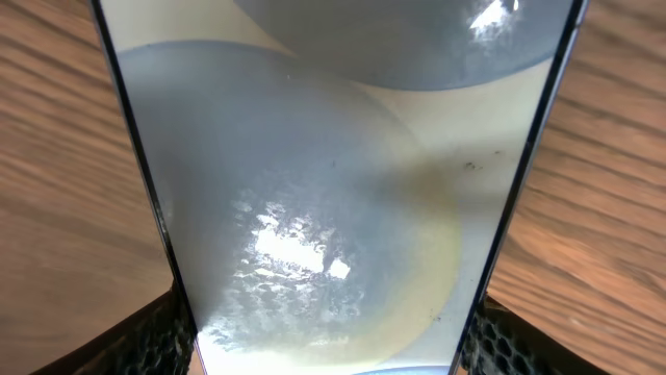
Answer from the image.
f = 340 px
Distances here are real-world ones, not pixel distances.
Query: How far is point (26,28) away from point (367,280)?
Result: roughly 0.104 m
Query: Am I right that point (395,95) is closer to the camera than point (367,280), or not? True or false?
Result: true
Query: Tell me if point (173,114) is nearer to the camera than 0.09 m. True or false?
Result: true
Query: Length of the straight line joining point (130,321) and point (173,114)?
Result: roughly 0.044 m
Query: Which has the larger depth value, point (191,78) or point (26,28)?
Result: point (26,28)
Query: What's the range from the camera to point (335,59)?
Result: roughly 0.059 m
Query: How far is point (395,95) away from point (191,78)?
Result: roughly 0.037 m
